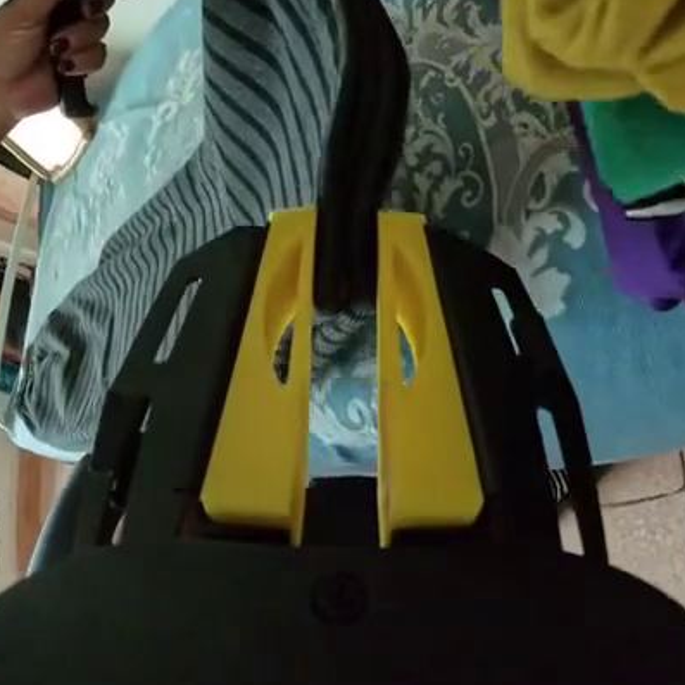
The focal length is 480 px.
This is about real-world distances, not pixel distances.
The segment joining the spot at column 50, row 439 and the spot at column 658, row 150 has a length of 112.1 cm.
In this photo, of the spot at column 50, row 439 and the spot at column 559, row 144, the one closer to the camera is the spot at column 559, row 144.
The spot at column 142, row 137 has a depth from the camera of 94.8 cm.
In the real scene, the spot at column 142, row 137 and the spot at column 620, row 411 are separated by 103.9 cm, point to point.
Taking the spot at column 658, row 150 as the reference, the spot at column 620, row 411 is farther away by 16.7 cm.
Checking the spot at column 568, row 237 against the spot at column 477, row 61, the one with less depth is the spot at column 568, row 237.
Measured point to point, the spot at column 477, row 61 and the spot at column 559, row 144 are 11.8 cm apart.
